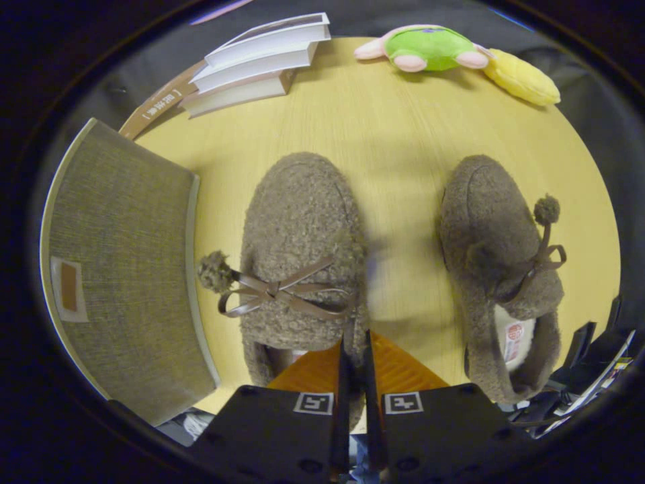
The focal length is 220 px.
<question>distance camera the spot at (297,286)</question>
<answer>About 12.3 centimetres</answer>
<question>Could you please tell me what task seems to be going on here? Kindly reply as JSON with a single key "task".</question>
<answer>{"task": "using a gripper to handle a fuzzy brown slipper on a table"}</answer>
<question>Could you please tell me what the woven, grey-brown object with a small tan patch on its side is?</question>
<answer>It appears to be a fabric storage box or bin.</answer>
<question>please estimate depth for the small square black-and-white fiducial marker near (314,402)</question>
<answer>About 6.0 centimetres</answer>
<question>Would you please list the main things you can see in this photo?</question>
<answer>I can see a pair of fuzzy brown shoes, a fabric bin, some books, a green and pink plush toy, a yellow soft object, a wooden table and a two-jawed gripper.</answer>
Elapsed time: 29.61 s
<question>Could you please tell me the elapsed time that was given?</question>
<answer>29.61 s</answer>
